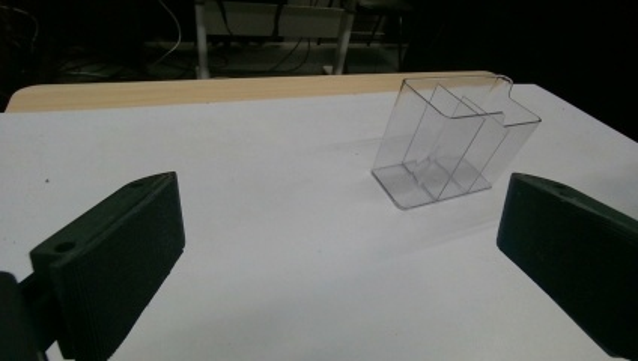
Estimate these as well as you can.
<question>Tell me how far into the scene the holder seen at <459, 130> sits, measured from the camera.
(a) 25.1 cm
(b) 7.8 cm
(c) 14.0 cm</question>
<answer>a</answer>
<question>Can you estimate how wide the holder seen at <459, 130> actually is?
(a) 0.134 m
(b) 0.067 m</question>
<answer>a</answer>
